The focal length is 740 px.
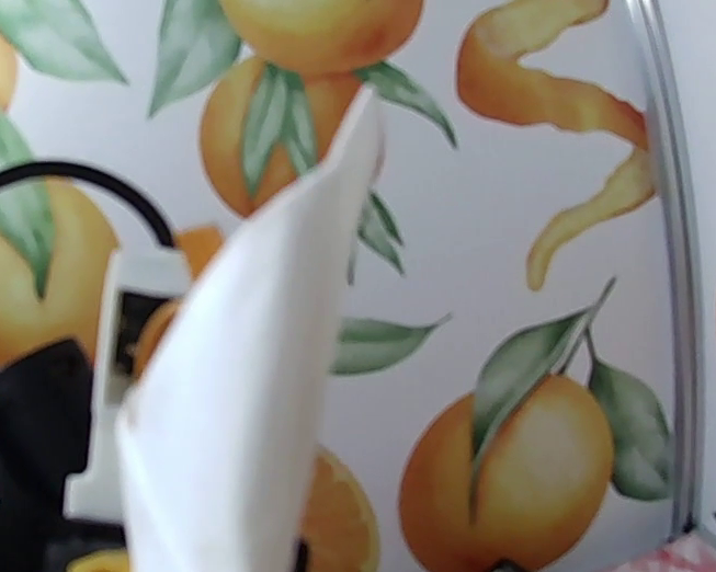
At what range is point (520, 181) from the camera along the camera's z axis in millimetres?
774

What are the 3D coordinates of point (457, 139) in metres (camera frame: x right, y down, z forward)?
(0.106, -0.153, 0.753)

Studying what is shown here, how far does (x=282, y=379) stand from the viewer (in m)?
0.104

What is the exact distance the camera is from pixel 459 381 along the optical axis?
792 mm

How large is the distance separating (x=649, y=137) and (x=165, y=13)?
0.555m

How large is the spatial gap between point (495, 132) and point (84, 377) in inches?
23.21

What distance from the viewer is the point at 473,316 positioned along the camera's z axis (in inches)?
30.87

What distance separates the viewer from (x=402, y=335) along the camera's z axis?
30.36 inches

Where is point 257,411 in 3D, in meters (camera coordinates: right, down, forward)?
(-0.014, 0.018, 0.103)

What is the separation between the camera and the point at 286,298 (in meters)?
0.104

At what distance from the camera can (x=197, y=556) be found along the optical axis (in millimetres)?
101

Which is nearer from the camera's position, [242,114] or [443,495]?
[242,114]

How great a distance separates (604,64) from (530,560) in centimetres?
59.7

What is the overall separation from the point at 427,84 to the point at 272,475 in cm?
68.3

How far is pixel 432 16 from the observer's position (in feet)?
2.391

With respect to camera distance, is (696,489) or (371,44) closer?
(371,44)

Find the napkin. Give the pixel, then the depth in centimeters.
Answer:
(236,423), 10.3 centimeters

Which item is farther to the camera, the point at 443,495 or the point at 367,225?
the point at 443,495
